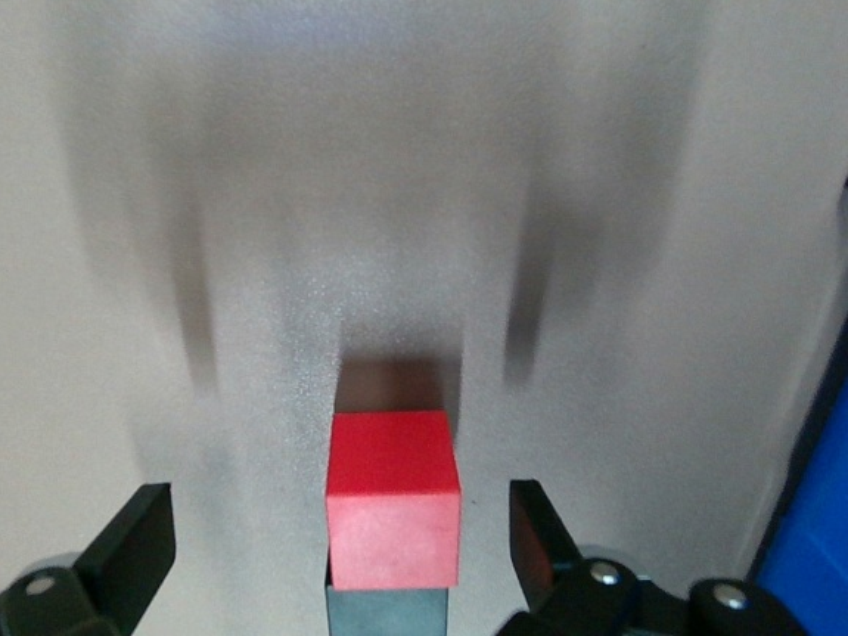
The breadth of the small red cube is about 3.4 centimetres.
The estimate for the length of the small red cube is 4.8 centimetres.
